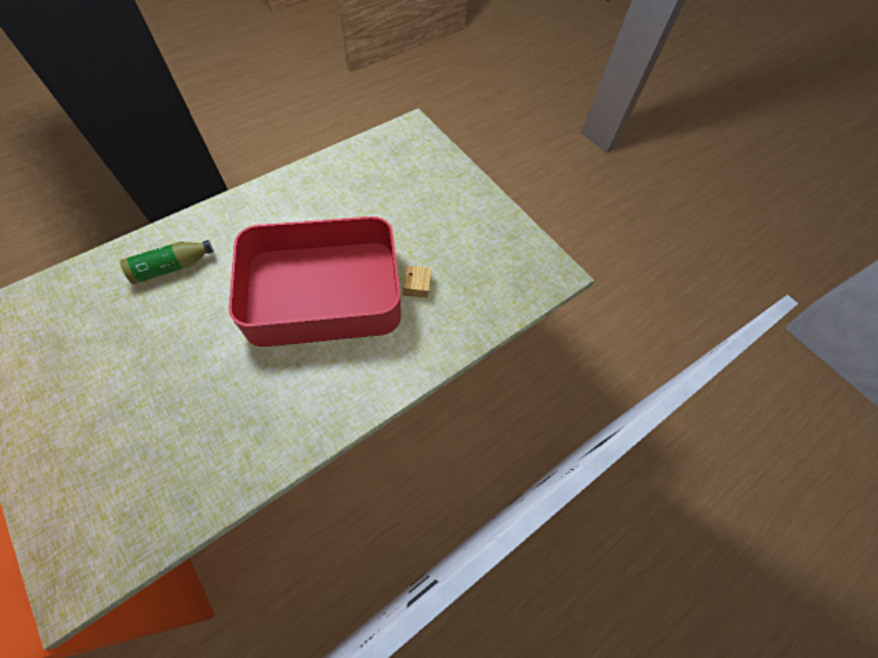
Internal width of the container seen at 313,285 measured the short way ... 24.4 cm
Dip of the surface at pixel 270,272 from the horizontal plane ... 0 deg
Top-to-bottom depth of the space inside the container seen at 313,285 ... 9.0 cm
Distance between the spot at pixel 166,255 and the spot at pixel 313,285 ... 32.1 cm
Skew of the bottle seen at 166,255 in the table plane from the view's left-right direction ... 26 deg
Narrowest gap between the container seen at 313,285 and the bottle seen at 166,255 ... 7.7 cm
